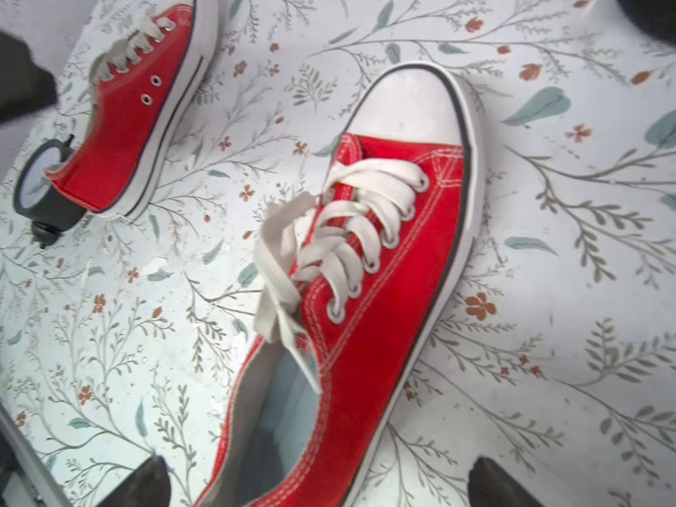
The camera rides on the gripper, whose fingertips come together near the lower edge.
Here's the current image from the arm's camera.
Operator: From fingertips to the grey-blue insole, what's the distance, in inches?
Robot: 2.3 inches
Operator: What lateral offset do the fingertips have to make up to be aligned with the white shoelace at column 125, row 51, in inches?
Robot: Left 7.1 inches
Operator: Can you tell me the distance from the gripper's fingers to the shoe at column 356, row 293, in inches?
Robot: 2.9 inches
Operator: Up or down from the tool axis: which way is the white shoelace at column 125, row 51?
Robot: Up
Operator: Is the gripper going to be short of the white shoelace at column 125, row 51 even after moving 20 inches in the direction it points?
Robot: No
